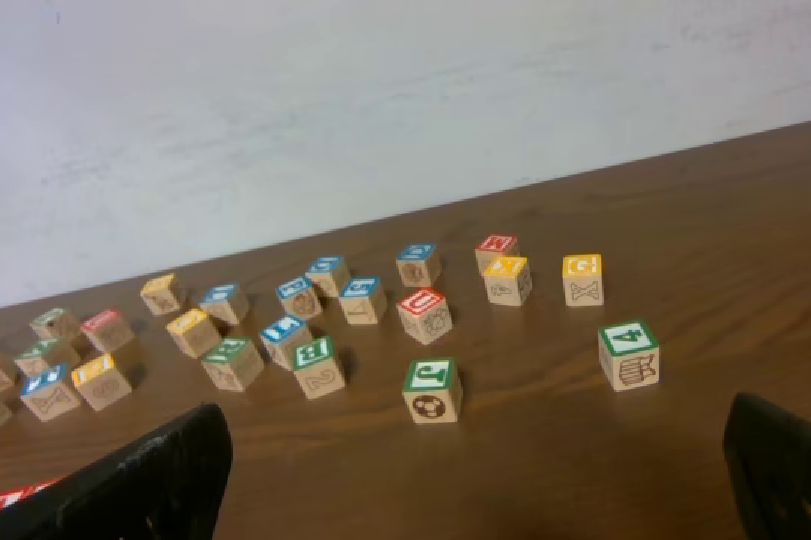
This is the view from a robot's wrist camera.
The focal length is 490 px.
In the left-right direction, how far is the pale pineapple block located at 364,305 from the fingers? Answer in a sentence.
The side offset from the fingertips to the pale pineapple block located at 364,305 works out to 9.2cm to the left.
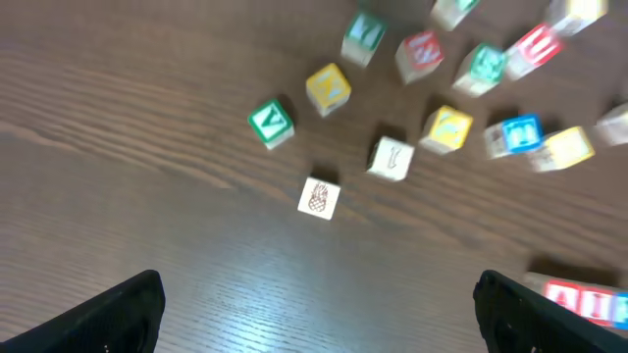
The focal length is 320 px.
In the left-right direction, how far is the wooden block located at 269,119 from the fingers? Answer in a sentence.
The side offset from the fingertips to the wooden block located at 269,119 works out to 4.1cm to the left.
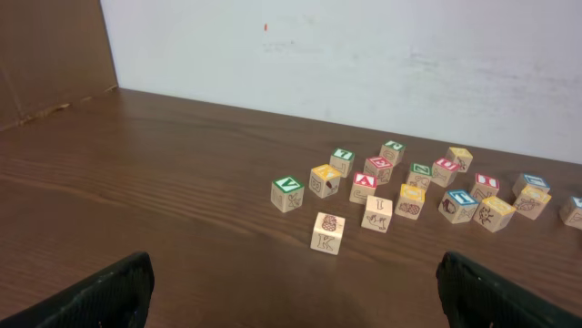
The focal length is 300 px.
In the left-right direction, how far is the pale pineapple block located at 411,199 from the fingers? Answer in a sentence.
The side offset from the fingertips to the pale pineapple block located at 411,199 works out to 14.7cm to the right.
